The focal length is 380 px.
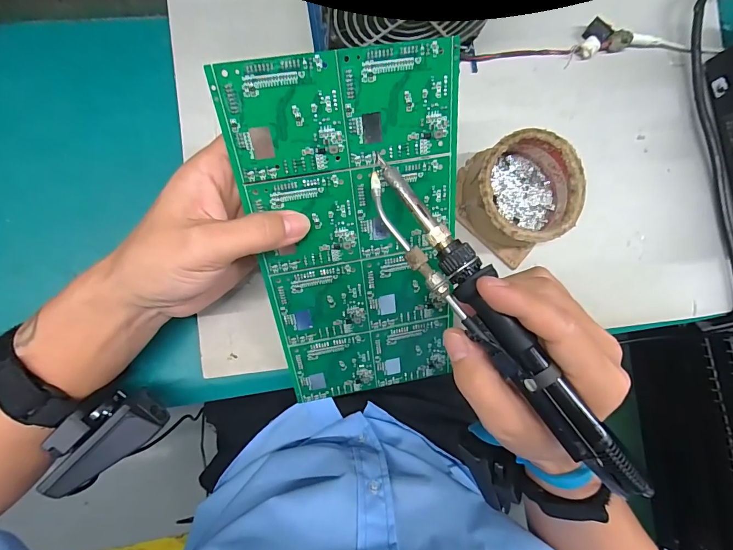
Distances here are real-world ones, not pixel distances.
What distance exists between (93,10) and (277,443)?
45.9 centimetres

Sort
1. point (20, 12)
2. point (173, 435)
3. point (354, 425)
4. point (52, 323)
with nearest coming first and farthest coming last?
point (52, 323) → point (20, 12) → point (354, 425) → point (173, 435)

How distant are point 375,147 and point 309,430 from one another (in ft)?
1.238

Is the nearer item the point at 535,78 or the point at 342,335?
the point at 342,335

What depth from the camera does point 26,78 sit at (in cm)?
27.4

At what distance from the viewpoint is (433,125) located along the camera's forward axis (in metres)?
0.213

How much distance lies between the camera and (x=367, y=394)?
1.524 ft

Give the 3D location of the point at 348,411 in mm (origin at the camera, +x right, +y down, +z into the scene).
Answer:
(-23, 171, 470)

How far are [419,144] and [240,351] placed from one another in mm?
200

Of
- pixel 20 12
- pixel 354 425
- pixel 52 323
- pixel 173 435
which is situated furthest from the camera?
pixel 173 435

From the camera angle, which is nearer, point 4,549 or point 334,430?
point 4,549

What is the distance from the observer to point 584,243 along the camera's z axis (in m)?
0.326

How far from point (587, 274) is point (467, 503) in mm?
239

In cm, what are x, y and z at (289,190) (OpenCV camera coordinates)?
(-4.4, -4.9, 21.9)

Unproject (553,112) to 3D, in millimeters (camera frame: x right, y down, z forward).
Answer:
(164, -142, 330)

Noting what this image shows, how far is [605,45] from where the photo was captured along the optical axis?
332mm

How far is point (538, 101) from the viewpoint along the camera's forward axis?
1.076ft

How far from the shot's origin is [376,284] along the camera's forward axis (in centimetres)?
26.0

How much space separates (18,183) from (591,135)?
0.465m

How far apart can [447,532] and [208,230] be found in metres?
0.319

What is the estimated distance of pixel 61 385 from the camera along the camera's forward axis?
221 millimetres

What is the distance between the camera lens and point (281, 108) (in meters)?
0.196
